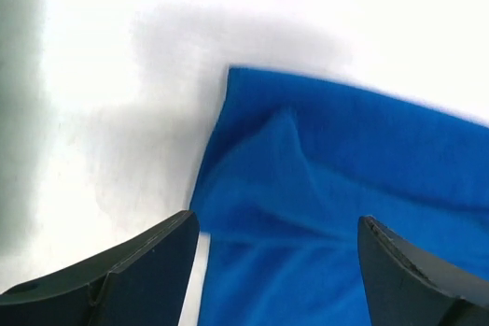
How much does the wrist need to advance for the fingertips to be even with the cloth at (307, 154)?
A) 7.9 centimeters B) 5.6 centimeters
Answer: A)
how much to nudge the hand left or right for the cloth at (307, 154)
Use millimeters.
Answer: Right 16 millimeters.
